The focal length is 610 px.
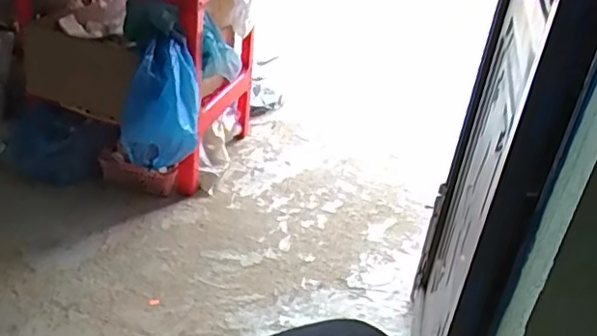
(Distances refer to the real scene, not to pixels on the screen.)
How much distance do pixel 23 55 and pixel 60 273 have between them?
67.6 centimetres

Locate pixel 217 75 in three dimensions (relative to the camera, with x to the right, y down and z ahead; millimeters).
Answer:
(-216, -247, 1644)

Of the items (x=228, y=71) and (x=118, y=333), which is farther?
(x=228, y=71)

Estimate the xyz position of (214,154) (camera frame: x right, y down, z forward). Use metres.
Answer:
(-0.244, -0.038, 1.789)

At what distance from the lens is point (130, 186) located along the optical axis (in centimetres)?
168.7

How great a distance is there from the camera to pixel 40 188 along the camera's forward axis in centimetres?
173.5

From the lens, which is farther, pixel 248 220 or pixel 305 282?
pixel 248 220

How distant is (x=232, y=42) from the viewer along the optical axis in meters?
1.789

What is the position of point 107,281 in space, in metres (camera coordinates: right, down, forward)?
(-0.428, 0.255, 1.376)

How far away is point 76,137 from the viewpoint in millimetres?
1614

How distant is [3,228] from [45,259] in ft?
0.631

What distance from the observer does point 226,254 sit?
1.514 m

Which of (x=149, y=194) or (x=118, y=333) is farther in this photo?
(x=149, y=194)

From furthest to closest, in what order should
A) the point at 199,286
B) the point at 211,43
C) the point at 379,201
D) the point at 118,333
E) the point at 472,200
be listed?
1. the point at 379,201
2. the point at 211,43
3. the point at 199,286
4. the point at 118,333
5. the point at 472,200

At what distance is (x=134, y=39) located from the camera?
1.604 meters

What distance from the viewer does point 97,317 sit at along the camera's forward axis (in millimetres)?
1286

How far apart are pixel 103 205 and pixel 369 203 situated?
2.407 feet

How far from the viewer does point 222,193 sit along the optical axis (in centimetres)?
171.5

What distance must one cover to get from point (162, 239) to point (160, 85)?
39.7cm

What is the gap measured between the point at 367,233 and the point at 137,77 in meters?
0.710

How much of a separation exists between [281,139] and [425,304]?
36.72 inches

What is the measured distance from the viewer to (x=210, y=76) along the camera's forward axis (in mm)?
1603

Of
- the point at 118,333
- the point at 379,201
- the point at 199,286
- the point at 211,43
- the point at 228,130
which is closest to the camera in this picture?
the point at 118,333
